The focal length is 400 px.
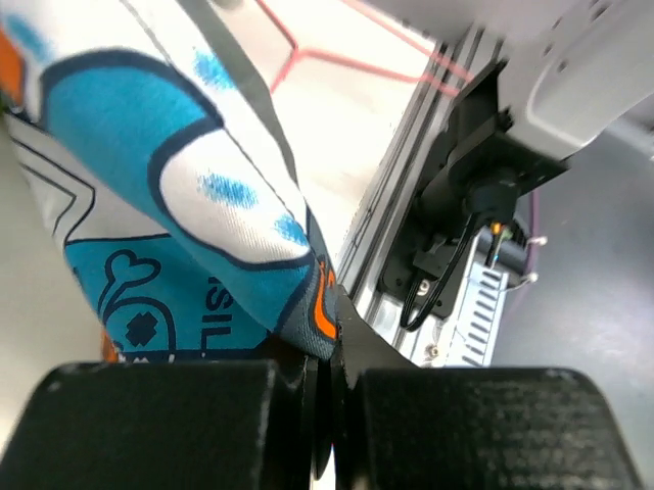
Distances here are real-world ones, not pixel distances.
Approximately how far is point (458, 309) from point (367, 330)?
27.7cm

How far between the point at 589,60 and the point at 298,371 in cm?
21.2

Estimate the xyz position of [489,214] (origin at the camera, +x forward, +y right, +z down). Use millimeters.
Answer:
(286, 117, -22)

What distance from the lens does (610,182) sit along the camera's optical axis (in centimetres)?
47.2

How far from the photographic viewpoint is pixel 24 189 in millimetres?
305

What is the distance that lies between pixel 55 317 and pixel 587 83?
357 millimetres

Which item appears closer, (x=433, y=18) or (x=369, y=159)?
(x=369, y=159)

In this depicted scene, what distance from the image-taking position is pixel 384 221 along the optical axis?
37.5cm

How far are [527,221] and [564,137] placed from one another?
0.201 meters

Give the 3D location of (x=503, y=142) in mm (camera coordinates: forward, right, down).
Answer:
(242, 108, -63)

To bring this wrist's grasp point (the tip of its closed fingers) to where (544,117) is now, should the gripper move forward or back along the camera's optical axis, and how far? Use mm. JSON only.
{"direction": "forward", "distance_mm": 72}

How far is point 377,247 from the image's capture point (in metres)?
0.361

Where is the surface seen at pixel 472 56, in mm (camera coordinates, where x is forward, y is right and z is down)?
(504, 185, -240)

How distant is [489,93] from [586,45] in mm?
74

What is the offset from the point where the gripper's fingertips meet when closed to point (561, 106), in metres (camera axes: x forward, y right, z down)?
(0.064, 0.129, -0.093)

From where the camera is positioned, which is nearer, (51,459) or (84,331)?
(51,459)

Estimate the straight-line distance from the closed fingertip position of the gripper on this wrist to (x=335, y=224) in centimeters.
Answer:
21.6

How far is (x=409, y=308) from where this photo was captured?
330mm

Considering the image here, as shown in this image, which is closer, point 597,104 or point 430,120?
point 597,104

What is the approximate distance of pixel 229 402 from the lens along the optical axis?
3.2 cm

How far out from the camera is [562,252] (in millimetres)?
408

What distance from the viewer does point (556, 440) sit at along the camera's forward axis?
30 millimetres

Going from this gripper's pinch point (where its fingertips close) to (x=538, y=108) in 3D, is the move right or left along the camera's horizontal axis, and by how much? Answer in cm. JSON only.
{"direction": "right", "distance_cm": 11.9}

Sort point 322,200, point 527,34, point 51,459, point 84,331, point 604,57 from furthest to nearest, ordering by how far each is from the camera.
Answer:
point 527,34 → point 322,200 → point 84,331 → point 604,57 → point 51,459

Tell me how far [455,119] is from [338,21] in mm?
264

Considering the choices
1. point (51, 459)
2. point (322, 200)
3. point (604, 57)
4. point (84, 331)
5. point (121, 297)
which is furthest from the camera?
point (322, 200)

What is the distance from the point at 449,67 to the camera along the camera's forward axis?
489 millimetres
